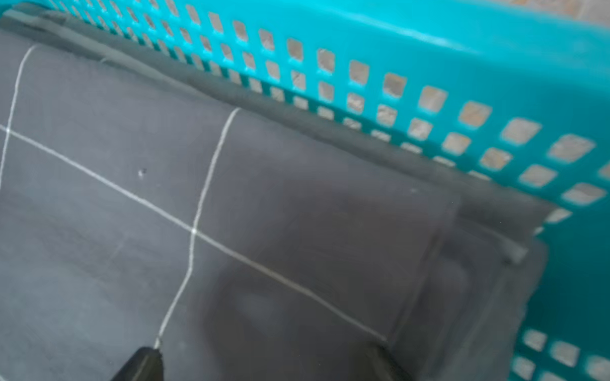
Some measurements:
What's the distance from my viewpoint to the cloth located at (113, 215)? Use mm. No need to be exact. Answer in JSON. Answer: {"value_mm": 116}
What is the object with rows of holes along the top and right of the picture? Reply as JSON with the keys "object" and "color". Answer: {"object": "plastic basket", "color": "turquoise"}
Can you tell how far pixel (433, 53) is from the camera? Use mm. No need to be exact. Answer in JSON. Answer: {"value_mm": 86}
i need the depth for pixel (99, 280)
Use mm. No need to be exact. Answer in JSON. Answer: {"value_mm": 115}
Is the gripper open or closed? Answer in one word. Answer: Open
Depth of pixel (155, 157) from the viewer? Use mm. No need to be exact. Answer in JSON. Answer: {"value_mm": 114}
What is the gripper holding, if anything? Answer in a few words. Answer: Nothing is being held
